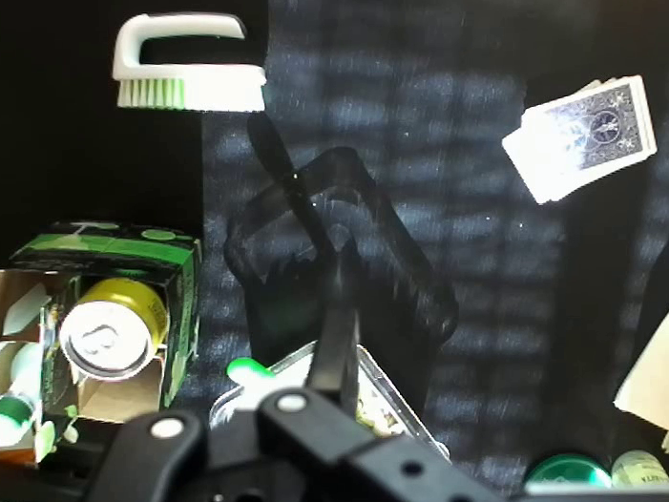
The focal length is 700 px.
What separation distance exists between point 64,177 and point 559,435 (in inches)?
19.23

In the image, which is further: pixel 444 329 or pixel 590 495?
pixel 444 329

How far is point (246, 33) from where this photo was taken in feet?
1.775

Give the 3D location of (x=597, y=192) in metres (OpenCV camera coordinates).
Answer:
(0.222, -0.050, 0.569)

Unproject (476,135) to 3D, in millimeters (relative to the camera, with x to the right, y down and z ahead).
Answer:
(116, -94, 559)

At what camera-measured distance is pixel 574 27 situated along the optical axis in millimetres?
528

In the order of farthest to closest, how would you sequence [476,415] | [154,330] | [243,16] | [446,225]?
[476,415]
[446,225]
[243,16]
[154,330]

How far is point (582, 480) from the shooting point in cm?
63.4

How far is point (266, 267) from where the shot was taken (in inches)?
23.79

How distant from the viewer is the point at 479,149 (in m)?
0.563

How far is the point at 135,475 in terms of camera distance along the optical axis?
0.330 ft

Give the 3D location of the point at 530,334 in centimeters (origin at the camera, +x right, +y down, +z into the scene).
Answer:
(17.6, 7.5, 61.2)

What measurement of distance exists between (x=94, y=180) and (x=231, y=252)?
0.396ft

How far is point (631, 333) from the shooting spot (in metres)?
0.607

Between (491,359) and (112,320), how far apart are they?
1.087ft

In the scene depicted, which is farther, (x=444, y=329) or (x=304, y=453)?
(x=444, y=329)

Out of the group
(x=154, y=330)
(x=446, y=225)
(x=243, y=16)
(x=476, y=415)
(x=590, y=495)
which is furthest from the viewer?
(x=476, y=415)

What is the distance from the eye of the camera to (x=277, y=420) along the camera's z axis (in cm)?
11.2

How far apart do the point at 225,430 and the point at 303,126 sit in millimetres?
464

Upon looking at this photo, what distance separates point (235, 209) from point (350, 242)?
0.324 ft

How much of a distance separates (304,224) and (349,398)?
1.513 feet

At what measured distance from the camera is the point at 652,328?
60.5 centimetres
